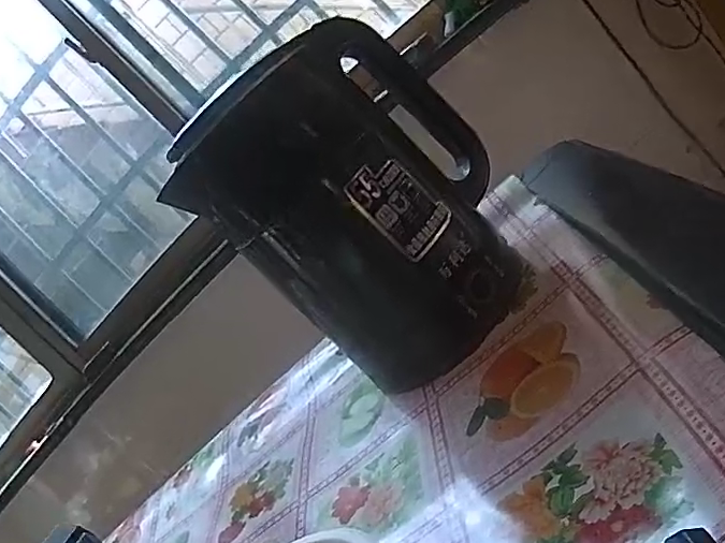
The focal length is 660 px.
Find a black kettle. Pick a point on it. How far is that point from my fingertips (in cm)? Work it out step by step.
Where the fingertips would meet: at (381, 522), depth ≈ 12.9 cm
Black kettle: at (308, 179), depth ≈ 41.4 cm
Ahead = object depth - fingertip depth = 41.4 - 12.9 = 28.5 cm
Right of the fingertips ≈ -4.4 cm
Down from the fingertips ≈ -13.9 cm
Straight-line distance = √(ahead² + right² + down²) = √(28.5² + (-4.4)² + (-13.9)²) = 32.0 cm
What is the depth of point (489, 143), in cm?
125.3
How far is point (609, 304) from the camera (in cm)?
36.6
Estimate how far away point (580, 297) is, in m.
0.396
